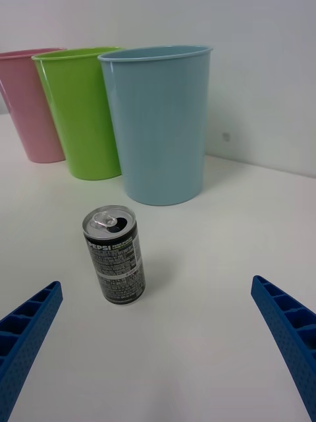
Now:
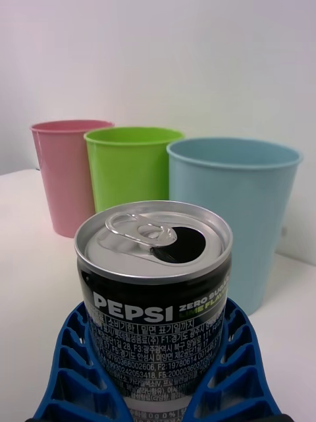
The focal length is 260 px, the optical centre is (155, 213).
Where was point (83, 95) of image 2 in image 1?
[37, 24]
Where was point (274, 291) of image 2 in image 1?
[211, 184]
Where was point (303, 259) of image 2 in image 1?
[244, 160]
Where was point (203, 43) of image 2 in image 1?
out of view
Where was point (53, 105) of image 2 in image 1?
[10, 38]
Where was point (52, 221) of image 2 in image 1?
[24, 149]
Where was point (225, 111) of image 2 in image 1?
[165, 23]
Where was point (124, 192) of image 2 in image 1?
[73, 105]
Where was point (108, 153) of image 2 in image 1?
[52, 68]
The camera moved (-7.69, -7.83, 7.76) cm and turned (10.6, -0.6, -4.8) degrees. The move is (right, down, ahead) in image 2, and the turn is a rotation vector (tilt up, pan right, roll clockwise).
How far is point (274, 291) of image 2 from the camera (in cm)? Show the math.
In image 1: (211, 184)
Lens distortion: small
With the camera's turn undone = (211, 184) rotated by (-10.6, 0.6, 4.8) degrees = (214, 237)
Disparity in x = 214 - 274 = -60 px
Pixels from centre = 214 - 155 = 59 px
Depth = (focal length * move right - pixels from centre * move ahead) / disparity = (260 * (-7.69) - 59 * 7.76) / (-60) = (-1999.4 - 457.84) / (-60) = -2457.24 / (-60) = 41.0 cm
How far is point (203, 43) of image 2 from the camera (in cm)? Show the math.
In image 1: out of view, so can't triangulate
Depth: about 45.6 cm
